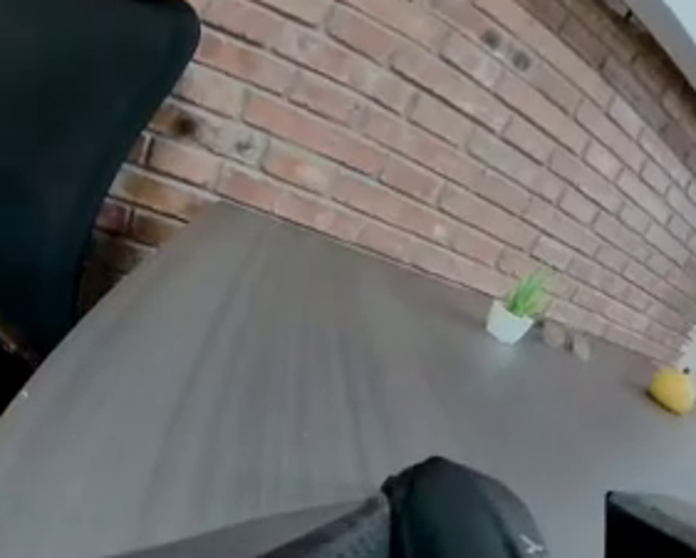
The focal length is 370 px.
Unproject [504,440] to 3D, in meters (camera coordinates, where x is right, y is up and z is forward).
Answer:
(0.124, -0.138, 0.279)

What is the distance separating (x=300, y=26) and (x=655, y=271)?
996 millimetres

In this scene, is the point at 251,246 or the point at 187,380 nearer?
the point at 187,380

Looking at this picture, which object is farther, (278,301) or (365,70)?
(365,70)

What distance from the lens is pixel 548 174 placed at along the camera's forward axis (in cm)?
67.3

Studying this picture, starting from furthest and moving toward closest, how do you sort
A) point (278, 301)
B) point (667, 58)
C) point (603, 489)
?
point (667, 58)
point (278, 301)
point (603, 489)

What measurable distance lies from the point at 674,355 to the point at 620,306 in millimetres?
429

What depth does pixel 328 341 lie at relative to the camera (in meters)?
0.348

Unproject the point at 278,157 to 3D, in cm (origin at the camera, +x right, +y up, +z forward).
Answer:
(-11.7, 19.3, 63.2)

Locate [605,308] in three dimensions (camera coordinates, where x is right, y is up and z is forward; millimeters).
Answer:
(653, -68, 805)

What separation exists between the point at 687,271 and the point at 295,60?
1.124 meters

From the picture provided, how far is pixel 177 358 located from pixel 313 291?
0.662 ft

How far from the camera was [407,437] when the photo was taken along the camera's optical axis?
0.828ft

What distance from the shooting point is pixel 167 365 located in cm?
24.6

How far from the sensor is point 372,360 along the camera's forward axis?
0.342m

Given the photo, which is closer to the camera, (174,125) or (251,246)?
(251,246)

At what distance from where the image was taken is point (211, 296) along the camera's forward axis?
1.146 ft

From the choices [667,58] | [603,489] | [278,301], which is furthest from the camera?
[667,58]

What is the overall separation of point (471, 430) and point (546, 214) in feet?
1.921

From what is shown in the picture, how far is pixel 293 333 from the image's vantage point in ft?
1.112

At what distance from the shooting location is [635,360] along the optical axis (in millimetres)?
754

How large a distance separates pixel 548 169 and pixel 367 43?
413mm

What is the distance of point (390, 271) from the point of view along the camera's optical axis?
25.11 inches
